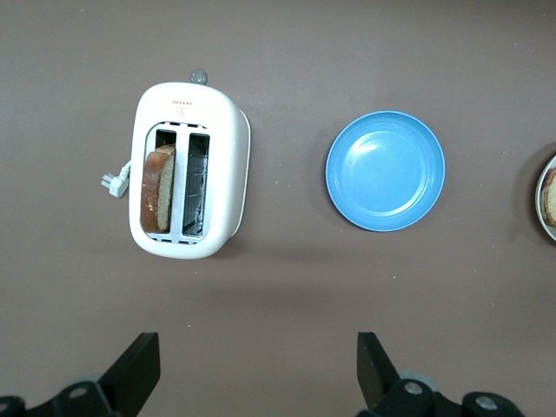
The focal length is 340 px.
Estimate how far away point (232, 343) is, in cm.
61.2
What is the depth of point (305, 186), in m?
0.578
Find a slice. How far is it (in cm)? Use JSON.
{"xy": [157, 171], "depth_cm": 37.2}
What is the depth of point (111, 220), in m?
0.582
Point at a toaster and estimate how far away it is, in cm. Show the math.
Pixel: (189, 116)
Edge pixels: (182, 258), (195, 83)
Size in the image = sqrt((195 - 182)**2 + (258 - 83)**2) = 175 px
Actual size ~ 21.6 cm
Depth = focal length * actual size / size in the image = 340 * 21.6 / 175 = 42.0 cm
